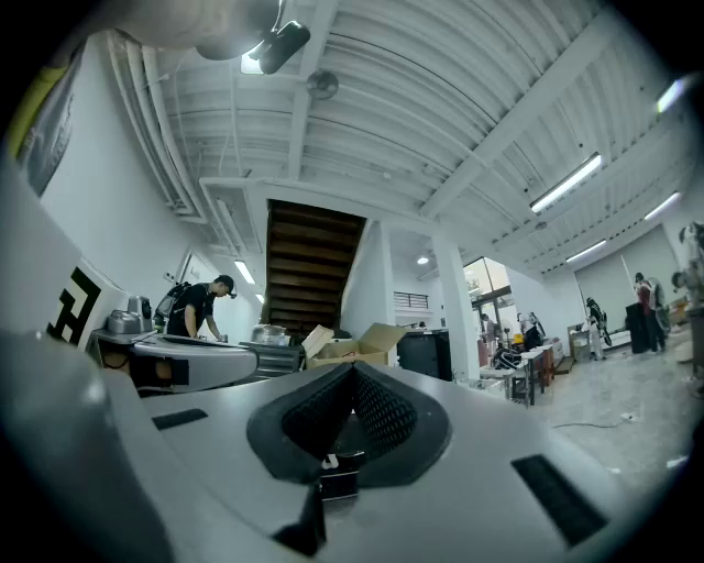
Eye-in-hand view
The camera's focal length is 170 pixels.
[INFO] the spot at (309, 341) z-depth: 1.43 m
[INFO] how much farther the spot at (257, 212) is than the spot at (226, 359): 1.70 m
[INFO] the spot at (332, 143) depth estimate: 1.31 m
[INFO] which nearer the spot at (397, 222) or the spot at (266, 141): The spot at (266, 141)
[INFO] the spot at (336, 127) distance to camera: 1.14 m
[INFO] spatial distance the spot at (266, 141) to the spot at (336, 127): 0.69 m
